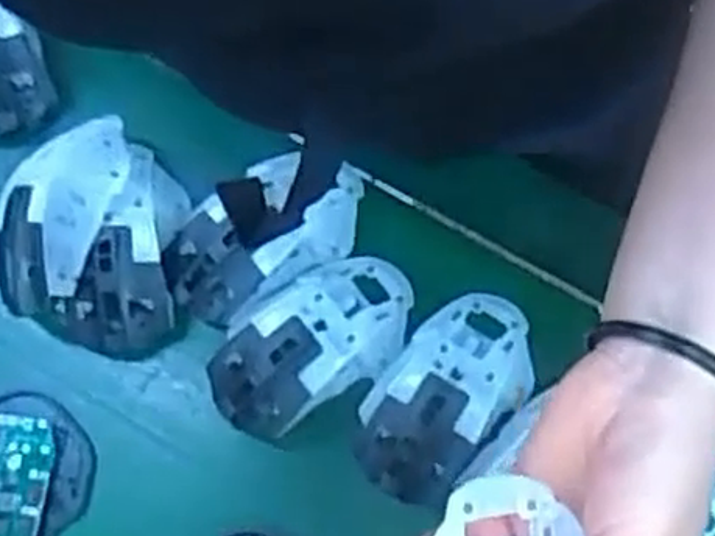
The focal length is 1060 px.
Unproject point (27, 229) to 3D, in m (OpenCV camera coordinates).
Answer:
(-0.162, -0.017, 0.563)

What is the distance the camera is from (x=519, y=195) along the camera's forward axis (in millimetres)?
595

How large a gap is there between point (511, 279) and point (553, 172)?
0.212ft

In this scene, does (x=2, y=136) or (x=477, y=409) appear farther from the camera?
(x=2, y=136)

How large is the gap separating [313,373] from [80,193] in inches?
6.01

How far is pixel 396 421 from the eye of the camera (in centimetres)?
53.1

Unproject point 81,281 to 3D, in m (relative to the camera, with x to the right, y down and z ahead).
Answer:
(-0.139, 0.008, 0.572)

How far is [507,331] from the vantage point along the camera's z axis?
0.552 m

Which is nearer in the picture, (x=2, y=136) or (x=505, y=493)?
(x=505, y=493)

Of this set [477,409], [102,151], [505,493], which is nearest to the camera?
[505,493]

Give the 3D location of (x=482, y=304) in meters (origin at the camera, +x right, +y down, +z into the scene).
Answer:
(0.067, 0.019, 0.562)

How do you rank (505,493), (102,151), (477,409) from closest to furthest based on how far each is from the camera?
(505,493)
(477,409)
(102,151)

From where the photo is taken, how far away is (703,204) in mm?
352

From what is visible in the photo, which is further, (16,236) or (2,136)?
(2,136)

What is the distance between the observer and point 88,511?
1.883ft

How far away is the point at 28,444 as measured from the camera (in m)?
0.581

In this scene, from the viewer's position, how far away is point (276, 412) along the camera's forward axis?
0.551m

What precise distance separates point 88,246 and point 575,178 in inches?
10.36

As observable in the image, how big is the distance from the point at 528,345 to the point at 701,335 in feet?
0.744

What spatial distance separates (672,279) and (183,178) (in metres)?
0.337

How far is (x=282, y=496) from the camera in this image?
1.860ft

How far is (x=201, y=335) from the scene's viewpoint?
1.943 ft

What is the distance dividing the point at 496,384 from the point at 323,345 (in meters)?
0.090
